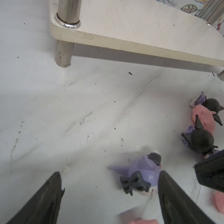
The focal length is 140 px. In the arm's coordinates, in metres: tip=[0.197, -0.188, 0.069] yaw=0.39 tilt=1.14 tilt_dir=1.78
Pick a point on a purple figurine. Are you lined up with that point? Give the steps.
Purple figurine: pixel (141, 173)
Spot straight below the gripper: (86, 191)
Gap right in the picture ~ 0.044 m
Gap up in the picture ~ 0.012 m
Picture right, in the arm's axes = (cos(yaw), sin(yaw)) = (cos(0.39), sin(0.39)) = (0.925, 0.380)
Picture up, in the arm's axes = (-sin(yaw), cos(yaw)) = (-0.380, 0.925)
Move = gap right * picture right + gap up * picture up = 0.044 * (0.925, 0.380) + 0.012 * (-0.380, 0.925) = (0.036, 0.028) m
Target = tip + move = (0.197, -0.188) + (0.036, 0.028) = (0.233, -0.160) m
Length of the move = sqrt(0.036**2 + 0.028**2) = 0.046 m
Lined up (within 0.02 m)? 0.046 >= 0.02, so no
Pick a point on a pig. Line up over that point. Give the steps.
Pig: pixel (203, 117)
Spot straight below the gripper: (86, 191)
Gap right in the picture ~ 0.191 m
Gap up in the picture ~ 0.104 m
Picture right, in the arm's axes = (cos(yaw), sin(yaw)) = (cos(0.39), sin(0.39)) = (0.925, 0.380)
Picture up, in the arm's axes = (-sin(yaw), cos(yaw)) = (-0.380, 0.925)
Move = gap right * picture right + gap up * picture up = 0.191 * (0.925, 0.380) + 0.104 * (-0.380, 0.925) = (0.137, 0.169) m
Target = tip + move = (0.197, -0.188) + (0.137, 0.169) = (0.334, -0.019) m
Length of the move = sqrt(0.137**2 + 0.169**2) = 0.218 m
Lined up before the move (within 0.02 m)? 0.218 >= 0.02, so no
